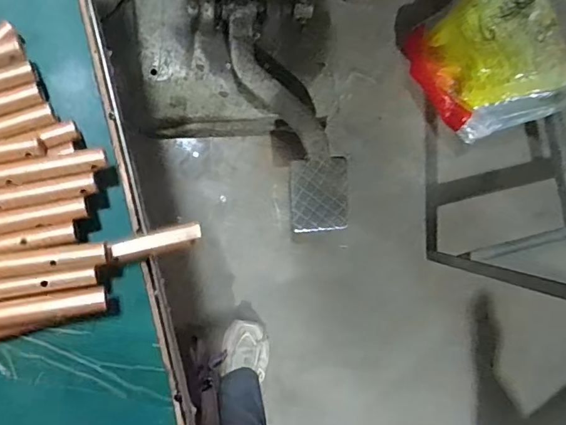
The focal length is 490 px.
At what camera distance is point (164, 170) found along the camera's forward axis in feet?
3.716

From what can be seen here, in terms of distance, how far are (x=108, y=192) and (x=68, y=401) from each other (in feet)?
0.565

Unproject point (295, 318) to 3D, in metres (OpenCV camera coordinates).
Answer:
(0.028, 0.249, 1.167)

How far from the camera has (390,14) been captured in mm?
1169

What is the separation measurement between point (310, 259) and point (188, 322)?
12.54 inches

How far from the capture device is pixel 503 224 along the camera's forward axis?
3.930 feet

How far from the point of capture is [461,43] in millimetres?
1084

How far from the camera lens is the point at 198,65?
1021 millimetres

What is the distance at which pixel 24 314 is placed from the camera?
1.131ft

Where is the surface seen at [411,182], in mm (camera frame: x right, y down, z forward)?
(310, -72, 1204)

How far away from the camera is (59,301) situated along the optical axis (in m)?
0.349

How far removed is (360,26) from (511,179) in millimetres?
526

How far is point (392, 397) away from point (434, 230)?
0.409m

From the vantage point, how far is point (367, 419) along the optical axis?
3.874 feet

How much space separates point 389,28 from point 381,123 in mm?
223

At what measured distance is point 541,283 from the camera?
0.886 m

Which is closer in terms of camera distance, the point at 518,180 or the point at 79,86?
the point at 79,86

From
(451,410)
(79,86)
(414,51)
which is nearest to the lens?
(79,86)

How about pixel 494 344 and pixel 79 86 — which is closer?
pixel 79 86

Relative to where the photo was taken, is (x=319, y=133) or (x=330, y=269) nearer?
(x=319, y=133)

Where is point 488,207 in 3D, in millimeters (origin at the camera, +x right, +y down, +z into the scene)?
(500, -13, 1222)

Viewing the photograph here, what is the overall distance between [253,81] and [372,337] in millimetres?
648

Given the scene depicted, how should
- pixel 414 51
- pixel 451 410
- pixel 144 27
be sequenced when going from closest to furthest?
1. pixel 144 27
2. pixel 414 51
3. pixel 451 410
